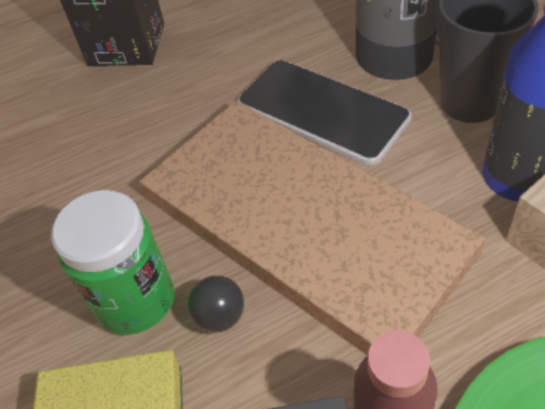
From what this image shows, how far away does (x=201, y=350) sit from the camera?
456 mm

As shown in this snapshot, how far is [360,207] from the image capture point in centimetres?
48.9

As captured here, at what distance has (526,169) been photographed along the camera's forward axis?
0.47m

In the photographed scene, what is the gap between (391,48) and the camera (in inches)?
22.68

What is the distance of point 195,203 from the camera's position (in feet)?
1.66

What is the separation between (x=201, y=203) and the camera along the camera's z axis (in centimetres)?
50.6

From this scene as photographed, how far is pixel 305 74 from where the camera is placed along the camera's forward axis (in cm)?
60.9
